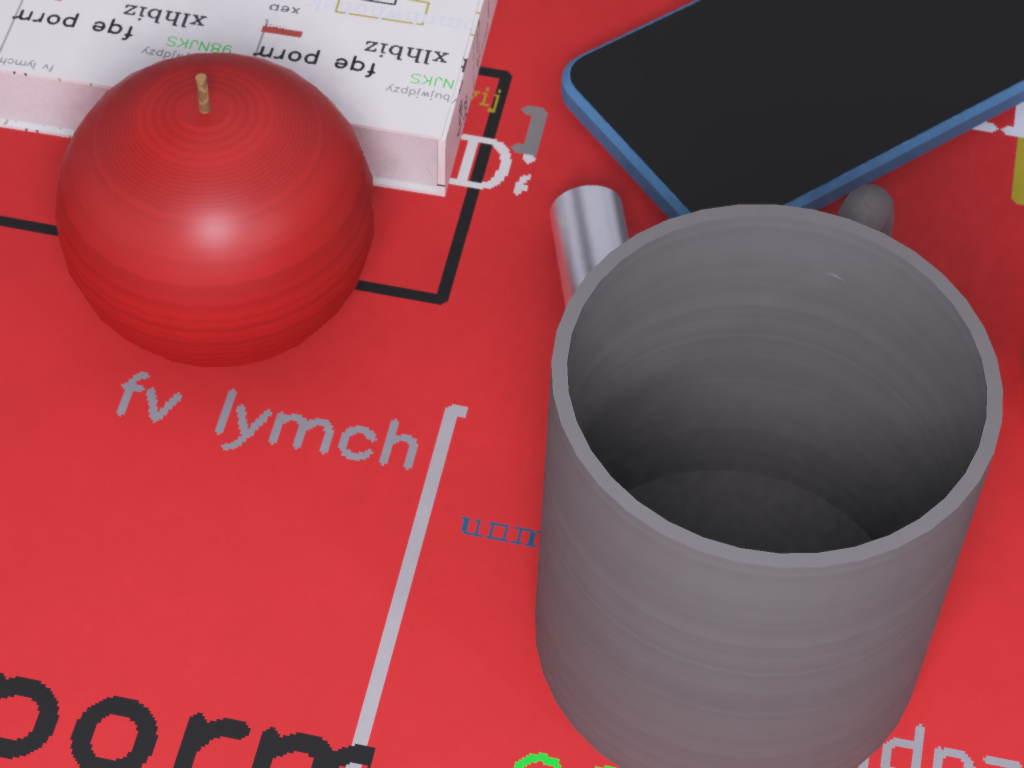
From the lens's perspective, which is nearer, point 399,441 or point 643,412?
point 643,412

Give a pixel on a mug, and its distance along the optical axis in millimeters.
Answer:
[759,445], 534 millimeters

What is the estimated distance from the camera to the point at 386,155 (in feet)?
1.94

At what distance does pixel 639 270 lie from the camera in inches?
18.53

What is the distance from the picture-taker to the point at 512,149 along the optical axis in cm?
60.7

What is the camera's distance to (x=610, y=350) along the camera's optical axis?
485mm

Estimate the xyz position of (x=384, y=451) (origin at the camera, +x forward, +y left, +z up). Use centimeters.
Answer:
(54.9, 3.0, -1.6)

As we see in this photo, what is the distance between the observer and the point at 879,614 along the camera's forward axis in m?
0.44

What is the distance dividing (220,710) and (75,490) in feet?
0.22

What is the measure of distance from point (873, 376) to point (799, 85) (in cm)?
13.9

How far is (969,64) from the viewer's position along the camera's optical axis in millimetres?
618

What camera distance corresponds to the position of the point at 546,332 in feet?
1.87

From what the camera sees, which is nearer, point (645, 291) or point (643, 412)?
point (645, 291)

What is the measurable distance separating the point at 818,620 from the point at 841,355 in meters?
0.08

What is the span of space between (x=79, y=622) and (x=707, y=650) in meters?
0.15

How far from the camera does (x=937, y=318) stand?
0.47 metres

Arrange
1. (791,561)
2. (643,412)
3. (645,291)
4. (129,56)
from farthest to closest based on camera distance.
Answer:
(129,56) → (643,412) → (645,291) → (791,561)

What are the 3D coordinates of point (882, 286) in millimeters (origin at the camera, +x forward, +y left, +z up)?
(474, -75, 20)
